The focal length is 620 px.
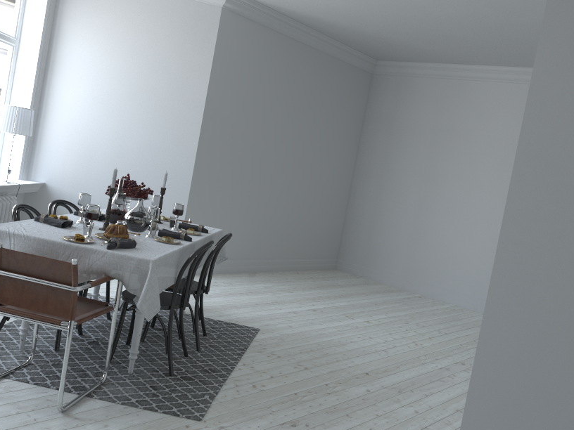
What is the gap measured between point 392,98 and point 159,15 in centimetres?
402

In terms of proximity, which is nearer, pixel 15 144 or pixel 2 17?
pixel 2 17

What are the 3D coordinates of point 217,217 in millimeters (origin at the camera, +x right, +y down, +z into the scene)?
(-855, 29, 7719)

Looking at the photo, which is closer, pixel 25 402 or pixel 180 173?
pixel 25 402

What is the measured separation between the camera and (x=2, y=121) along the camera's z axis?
19.7 feet

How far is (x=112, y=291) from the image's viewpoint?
20.0ft

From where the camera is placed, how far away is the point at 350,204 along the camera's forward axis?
32.5 ft

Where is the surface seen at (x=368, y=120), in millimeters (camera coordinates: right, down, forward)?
(1291, -1491, 9772)

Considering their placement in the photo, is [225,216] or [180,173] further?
[225,216]

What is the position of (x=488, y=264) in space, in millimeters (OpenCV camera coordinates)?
(2748, 675, 8494)

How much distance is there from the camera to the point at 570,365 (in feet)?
5.59

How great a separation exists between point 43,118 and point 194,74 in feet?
5.65

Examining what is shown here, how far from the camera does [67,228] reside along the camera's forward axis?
4.14 metres

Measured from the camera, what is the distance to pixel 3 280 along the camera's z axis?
3.39 meters

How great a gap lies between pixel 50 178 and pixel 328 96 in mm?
4053

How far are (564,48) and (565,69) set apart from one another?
6 centimetres

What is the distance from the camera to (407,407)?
440cm

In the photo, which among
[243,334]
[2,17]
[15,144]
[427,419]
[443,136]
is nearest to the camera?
[427,419]

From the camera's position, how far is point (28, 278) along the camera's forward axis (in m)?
3.33

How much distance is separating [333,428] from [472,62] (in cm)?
616

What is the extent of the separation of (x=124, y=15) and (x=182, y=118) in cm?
128

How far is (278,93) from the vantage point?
8.13 meters

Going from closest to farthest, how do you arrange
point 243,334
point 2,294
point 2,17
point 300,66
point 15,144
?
point 2,294, point 243,334, point 2,17, point 15,144, point 300,66
